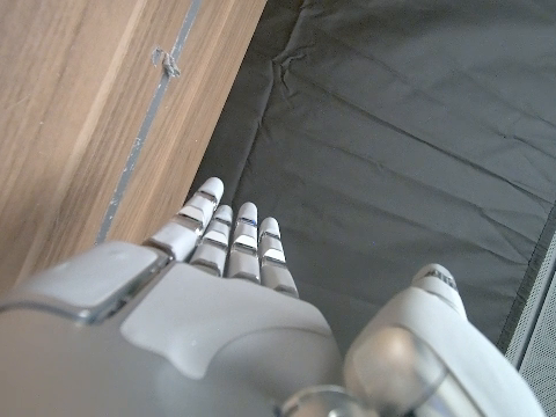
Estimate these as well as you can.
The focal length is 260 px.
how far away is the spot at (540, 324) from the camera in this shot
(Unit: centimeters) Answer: around 110.1 cm
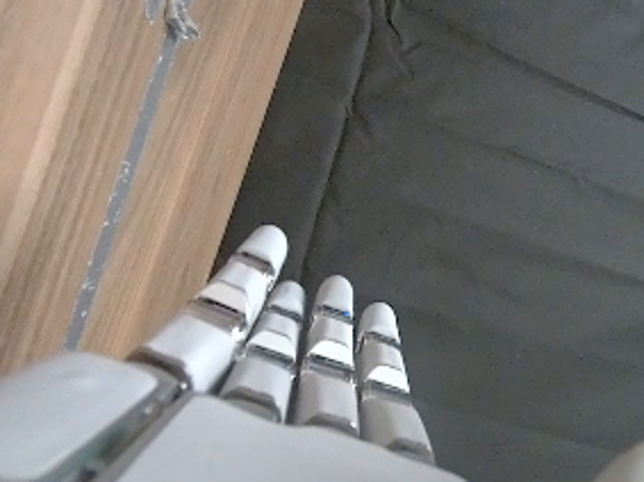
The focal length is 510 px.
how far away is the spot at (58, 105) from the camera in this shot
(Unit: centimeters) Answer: around 23.5 cm
